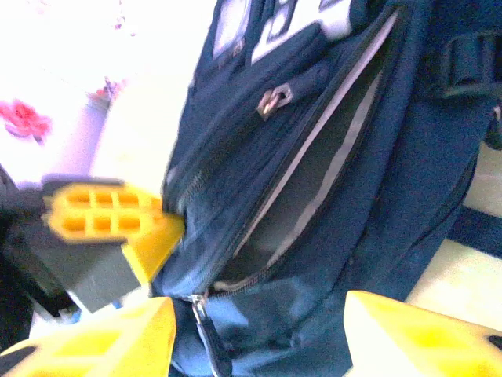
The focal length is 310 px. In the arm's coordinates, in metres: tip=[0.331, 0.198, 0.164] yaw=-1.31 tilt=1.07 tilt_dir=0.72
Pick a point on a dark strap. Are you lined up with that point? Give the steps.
Dark strap: at (476, 229)
Going straight down, the gripper lands at: (410, 323)
Error right in the image ≈ 0.054 m
Error up in the image ≈ 0.051 m
Image right, in the arm's axes = (cos(yaw), sin(yaw)) = (cos(-1.31), sin(-1.31)) = (0.258, -0.966)
Image up, in the arm's axes = (-sin(yaw), cos(yaw)) = (0.966, 0.258)
Move = error right × image right + error up × image up = 0.054 × (0.258, -0.966) + 0.051 × (0.966, 0.258) = (0.063, -0.039) m
Target = tip + move = (0.331, 0.198) + (0.063, -0.039) = (0.394, 0.159) m
Length of the move = √(0.063² + (-0.039)²) = 0.074 m
Lined up (within 0.02 m)? 0.074 ≥ 0.02, so no
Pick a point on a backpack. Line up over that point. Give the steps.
Backpack: at (337, 118)
Going straight down, the gripper lands at: (410, 323)
Error right in the image ≈ 0.012 m (measured in the arm's xy plane; from this camera angle, the point appears left of the landing spot)
Error up in the image ≈ 0.104 m
Image right, in the arm's axes = (cos(yaw), sin(yaw)) = (cos(-1.31), sin(-1.31)) = (0.258, -0.966)
Image up, in the arm's axes = (-sin(yaw), cos(yaw)) = (0.966, 0.258)
Move = error right × image right + error up × image up = 0.012 × (0.258, -0.966) + 0.104 × (0.966, 0.258) = (0.104, 0.015) m
Target = tip + move = (0.331, 0.198) + (0.104, 0.015) = (0.435, 0.213) m
Length of the move = √(0.104² + 0.015²) = 0.105 m
Lined up to begin with (within 0.02 m)? 0.105 ≥ 0.02, so no
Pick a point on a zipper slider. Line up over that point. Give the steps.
Zipper slider: at (220, 361)
Going straight down, the gripper lands at: (410, 323)
Error right in the image ≈ -0.067 m
Error up in the image ≈ -0.018 m
Image right, in the arm's axes = (cos(yaw), sin(yaw)) = (cos(-1.31), sin(-1.31)) = (0.258, -0.966)
Image up, in the arm's axes = (-sin(yaw), cos(yaw)) = (0.966, 0.258)
Move = error right × image right + error up × image up = -0.067 × (0.258, -0.966) + (-0.018) × (0.966, 0.258) = (-0.035, 0.060) m
Target = tip + move = (0.331, 0.198) + (-0.035, 0.060) = (0.296, 0.258) m
Length of the move = √((-0.035)² + 0.060²) = 0.069 m
Lined up to begin with (within 0.02 m)? 0.069 ≥ 0.02, so no
